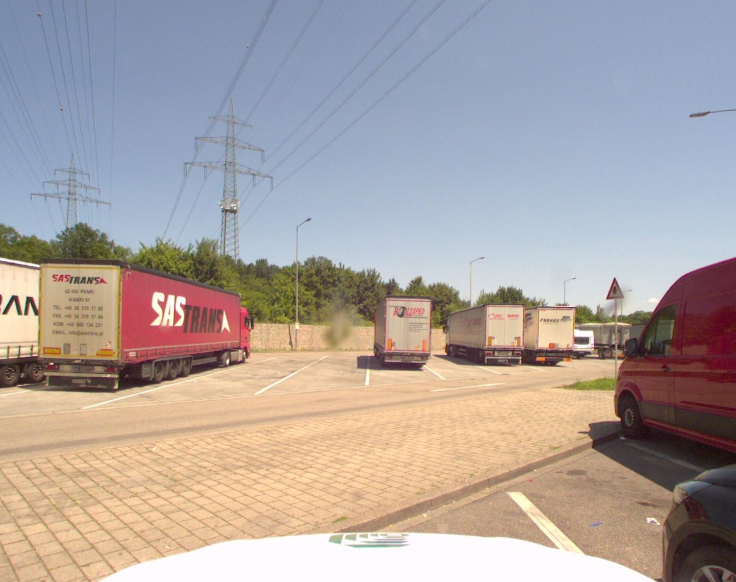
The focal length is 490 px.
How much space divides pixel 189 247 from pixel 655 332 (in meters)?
43.8

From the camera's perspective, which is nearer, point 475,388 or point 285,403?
point 285,403

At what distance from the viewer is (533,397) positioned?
12574 mm

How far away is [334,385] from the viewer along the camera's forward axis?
60.5ft

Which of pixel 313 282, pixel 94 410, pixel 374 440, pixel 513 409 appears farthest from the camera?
pixel 313 282

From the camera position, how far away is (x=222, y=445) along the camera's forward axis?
669 cm

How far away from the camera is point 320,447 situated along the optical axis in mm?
6561

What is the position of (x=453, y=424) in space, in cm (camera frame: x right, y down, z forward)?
(149, 233, 855)

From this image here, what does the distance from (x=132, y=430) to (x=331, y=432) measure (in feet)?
12.4

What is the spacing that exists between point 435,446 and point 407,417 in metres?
2.55

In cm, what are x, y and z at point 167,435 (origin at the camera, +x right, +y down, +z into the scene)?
(-334, 236, 795)

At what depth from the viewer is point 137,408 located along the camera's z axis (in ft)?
39.3

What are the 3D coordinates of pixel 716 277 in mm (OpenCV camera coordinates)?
(4214, -146, 6111)

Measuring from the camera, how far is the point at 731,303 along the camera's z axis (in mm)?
5683

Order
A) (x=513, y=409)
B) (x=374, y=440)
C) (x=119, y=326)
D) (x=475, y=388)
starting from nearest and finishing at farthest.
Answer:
(x=374, y=440) → (x=513, y=409) → (x=119, y=326) → (x=475, y=388)

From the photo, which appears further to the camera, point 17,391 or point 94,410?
point 17,391

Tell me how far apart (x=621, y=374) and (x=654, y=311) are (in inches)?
57.2

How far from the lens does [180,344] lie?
64.1 ft

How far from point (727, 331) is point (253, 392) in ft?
42.7

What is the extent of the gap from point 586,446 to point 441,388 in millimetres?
10101

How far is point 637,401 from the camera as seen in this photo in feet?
25.5

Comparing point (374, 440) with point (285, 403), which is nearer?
point (374, 440)

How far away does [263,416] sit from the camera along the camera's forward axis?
10.1 metres
